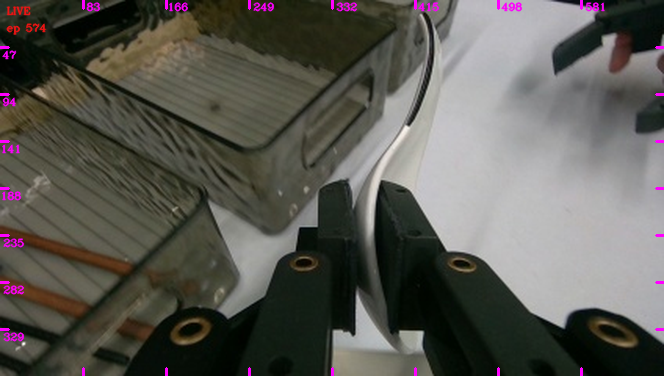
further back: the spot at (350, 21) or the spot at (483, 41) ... spot at (483, 41)
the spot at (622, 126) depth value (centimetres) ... 28.1
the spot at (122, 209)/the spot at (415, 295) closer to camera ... spot at (415, 295)
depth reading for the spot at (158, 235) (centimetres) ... 21.5
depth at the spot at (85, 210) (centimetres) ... 22.9
